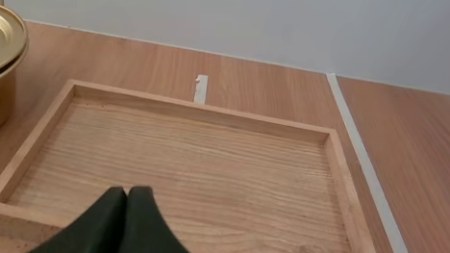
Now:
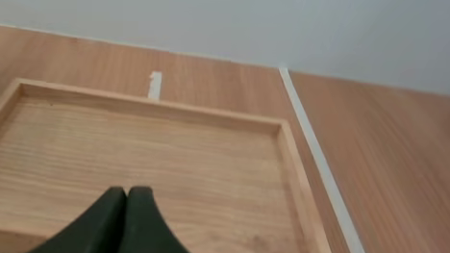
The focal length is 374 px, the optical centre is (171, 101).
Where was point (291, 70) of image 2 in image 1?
[339, 76]
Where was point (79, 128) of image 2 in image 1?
[129, 130]
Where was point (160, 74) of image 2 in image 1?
[205, 77]
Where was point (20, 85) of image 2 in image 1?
[74, 86]
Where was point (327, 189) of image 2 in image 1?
[376, 201]
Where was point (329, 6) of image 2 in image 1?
[383, 11]
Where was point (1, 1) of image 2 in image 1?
[55, 3]
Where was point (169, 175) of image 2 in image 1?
[216, 180]
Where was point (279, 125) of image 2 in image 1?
[327, 134]
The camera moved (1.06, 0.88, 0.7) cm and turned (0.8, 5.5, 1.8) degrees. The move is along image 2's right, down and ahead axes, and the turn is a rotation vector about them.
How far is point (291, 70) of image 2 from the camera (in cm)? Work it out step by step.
In image 1: (339, 76)
Lens distortion: small
Without the rotation = (339, 76) rotated by (-0.8, -5.5, -1.8) degrees = (297, 78)
Parallax in y = 78 − 70 = 8 px, too small to triangulate
Depth by eye ≈ 49.6 cm
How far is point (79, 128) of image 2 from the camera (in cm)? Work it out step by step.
In image 1: (129, 130)
Lens distortion: small
Without the rotation = (129, 130) rotated by (-0.8, -5.5, -1.8) degrees = (93, 138)
Parallax in x = 93 − 79 = 14 px
Pixels from centre = 93 − 171 = -78 px
Depth = (focal length × move right − pixels from centre × move ahead) / parallax = (374 × 1.06 − (-78) × 0.7) / 14 = (396.44 − (-54.6)) / 14 = 451.04 / 14 = 32.2 cm
